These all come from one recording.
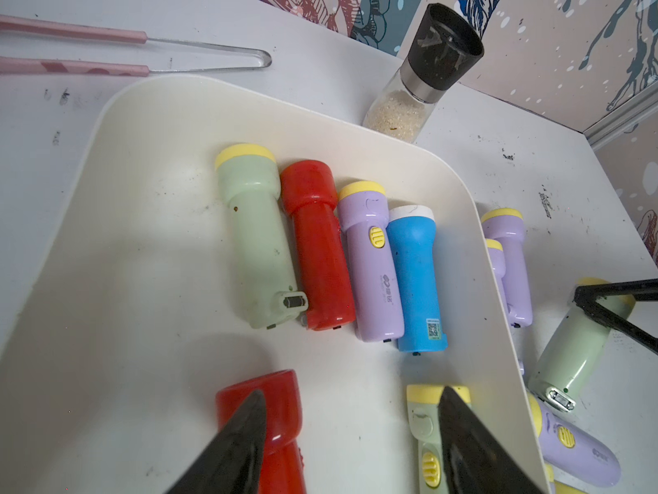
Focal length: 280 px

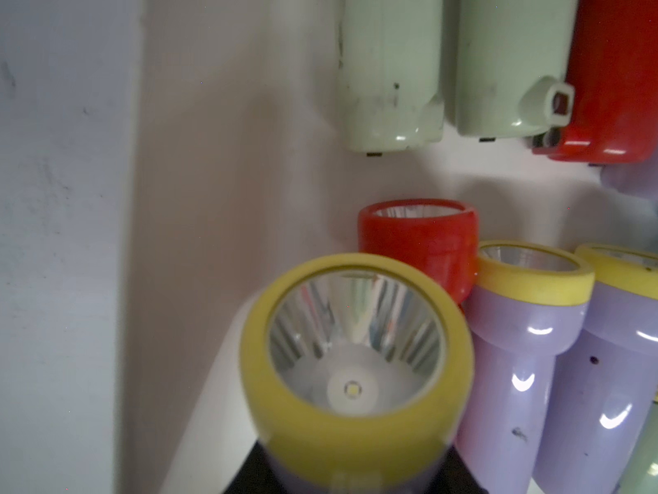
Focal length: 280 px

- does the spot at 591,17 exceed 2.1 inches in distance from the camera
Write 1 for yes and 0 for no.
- 1
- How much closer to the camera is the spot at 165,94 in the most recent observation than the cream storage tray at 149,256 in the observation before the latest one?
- 3.0 inches
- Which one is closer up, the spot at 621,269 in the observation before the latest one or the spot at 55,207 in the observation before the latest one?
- the spot at 55,207 in the observation before the latest one
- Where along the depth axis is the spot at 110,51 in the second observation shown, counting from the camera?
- 4.7 inches
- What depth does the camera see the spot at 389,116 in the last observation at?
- 3.5 inches
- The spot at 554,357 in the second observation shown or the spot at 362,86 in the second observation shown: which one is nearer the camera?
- the spot at 362,86 in the second observation shown
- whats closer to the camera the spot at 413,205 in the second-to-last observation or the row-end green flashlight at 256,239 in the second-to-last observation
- the row-end green flashlight at 256,239 in the second-to-last observation
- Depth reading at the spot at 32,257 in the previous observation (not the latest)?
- 7.0 inches
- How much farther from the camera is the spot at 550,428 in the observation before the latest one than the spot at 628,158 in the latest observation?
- 4.3 inches
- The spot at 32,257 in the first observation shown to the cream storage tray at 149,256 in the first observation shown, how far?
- 2.3 inches
